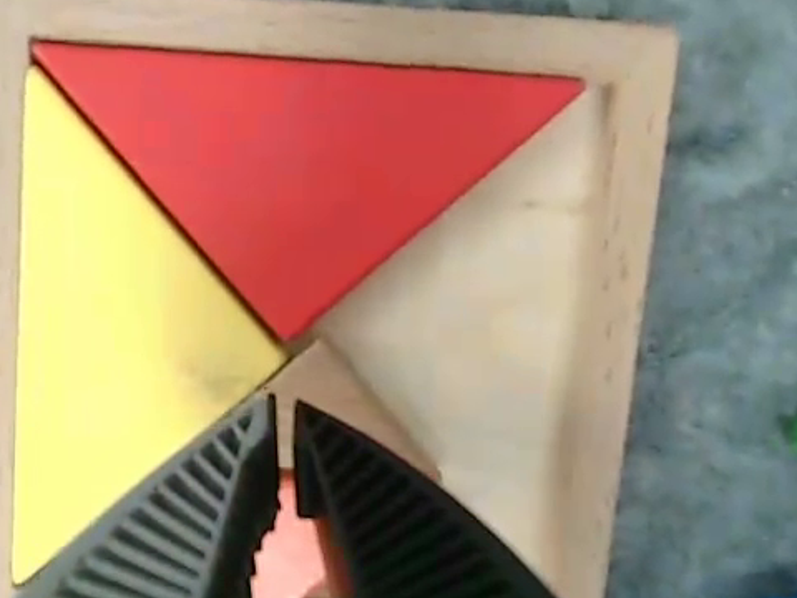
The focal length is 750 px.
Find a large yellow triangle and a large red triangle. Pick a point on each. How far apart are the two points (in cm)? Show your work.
Large yellow triangle: pixel (108, 334), depth ≈ 13.7 cm
Large red triangle: pixel (308, 168), depth ≈ 13.2 cm
Gap in the image plane ≈ 4.7 cm
Depth gap = 13.7 - 13.2 = 0.5 cm
Straight-line distance = √(gap in the image plane² + depth gap²) = √(4.7² + 0.5²) = 4.7 cm
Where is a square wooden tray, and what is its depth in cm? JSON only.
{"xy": [640, 268], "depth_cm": 13.4}
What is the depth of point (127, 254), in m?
0.135
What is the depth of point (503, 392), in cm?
14.3
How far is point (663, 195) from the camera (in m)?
0.141
